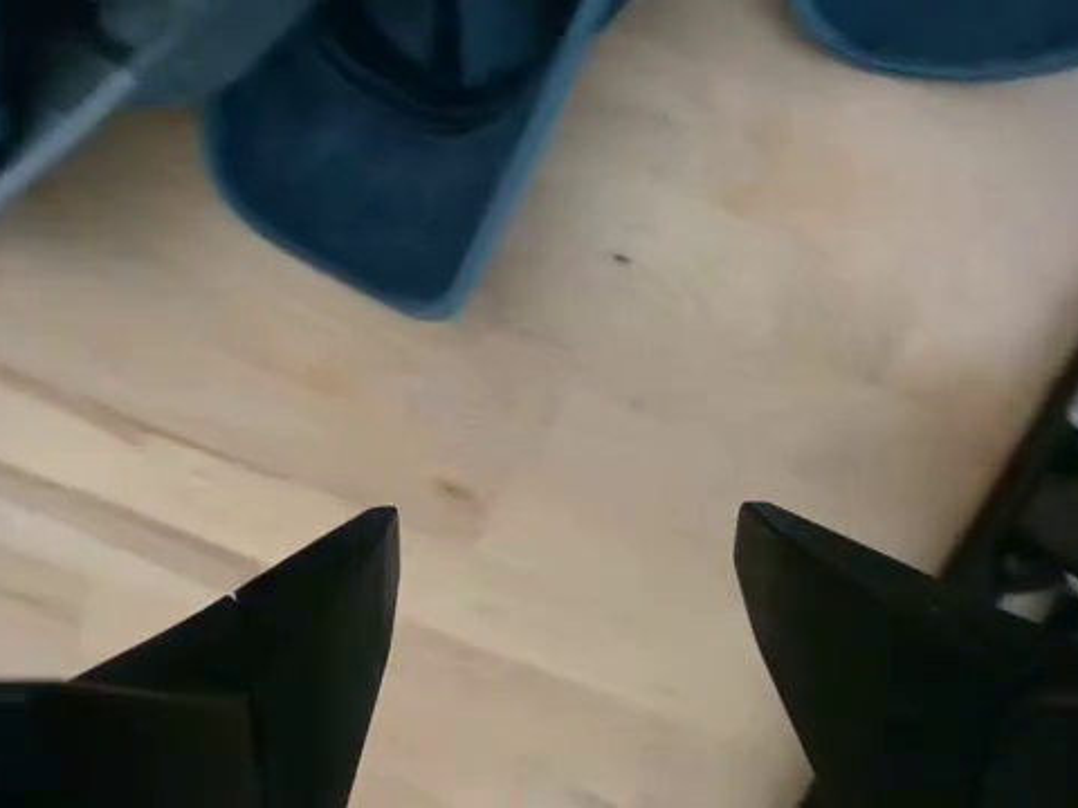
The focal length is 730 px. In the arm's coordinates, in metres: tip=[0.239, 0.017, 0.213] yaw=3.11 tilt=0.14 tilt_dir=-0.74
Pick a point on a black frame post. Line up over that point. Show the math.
Black frame post: pixel (1056, 411)
Where the gripper would land: (574, 320)
Offset right in the picture: about 0.208 m
Offset up in the picture: about -0.035 m
Picture right, in the arm's axes = (cos(yaw), sin(yaw)) = (cos(3.11), sin(3.11)) = (-1.000, 0.032)
Picture up, in the arm's axes = (-sin(yaw), cos(yaw)) = (-0.032, -1.000)
Move = offset right * picture right + offset up * picture up = 0.208 * (-1.000, 0.032) + (-0.035) * (-0.032, -1.000) = (-0.207, 0.042) m
Goal = tip + move = (0.239, 0.017) + (-0.207, 0.042) = (0.032, 0.059) m
Length of the move = sqrt((-0.207)^2 + 0.042^2) = 0.211 m
Lined up already (within 0.02 m)? 0.211 >= 0.02, so no
